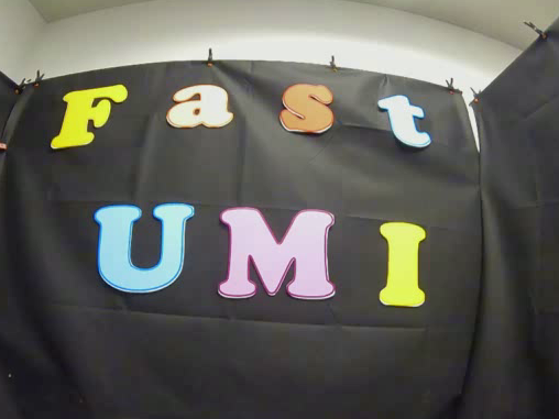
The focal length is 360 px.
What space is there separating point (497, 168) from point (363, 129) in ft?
1.77

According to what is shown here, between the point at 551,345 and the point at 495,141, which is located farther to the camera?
the point at 495,141

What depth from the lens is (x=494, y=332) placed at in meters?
0.94

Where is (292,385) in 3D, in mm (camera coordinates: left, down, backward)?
(-44, 558, -895)

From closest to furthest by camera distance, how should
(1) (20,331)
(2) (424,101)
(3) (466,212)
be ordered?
(1) (20,331) < (3) (466,212) < (2) (424,101)

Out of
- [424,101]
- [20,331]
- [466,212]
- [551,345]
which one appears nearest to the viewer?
[551,345]

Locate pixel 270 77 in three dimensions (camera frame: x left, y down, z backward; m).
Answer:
(0.027, -0.673, -1.491)

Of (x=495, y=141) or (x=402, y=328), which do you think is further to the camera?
(x=495, y=141)

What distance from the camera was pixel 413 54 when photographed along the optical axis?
1680 millimetres

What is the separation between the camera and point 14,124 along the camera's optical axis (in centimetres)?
126.1

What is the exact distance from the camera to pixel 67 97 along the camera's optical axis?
53.74 inches

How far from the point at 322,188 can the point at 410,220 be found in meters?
0.32

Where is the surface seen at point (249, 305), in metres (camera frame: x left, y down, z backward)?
(0.084, 0.307, -0.979)

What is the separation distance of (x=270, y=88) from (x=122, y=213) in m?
0.84

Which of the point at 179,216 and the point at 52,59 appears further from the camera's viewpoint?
the point at 52,59

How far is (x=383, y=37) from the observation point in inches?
68.04

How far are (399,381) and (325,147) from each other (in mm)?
934

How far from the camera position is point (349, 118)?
1380mm

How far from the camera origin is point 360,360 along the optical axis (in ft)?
3.10

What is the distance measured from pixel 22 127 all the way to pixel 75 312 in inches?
39.94

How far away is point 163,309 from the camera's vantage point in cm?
94.5

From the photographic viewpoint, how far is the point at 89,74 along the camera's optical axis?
4.785 feet

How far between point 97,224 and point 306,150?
2.517ft
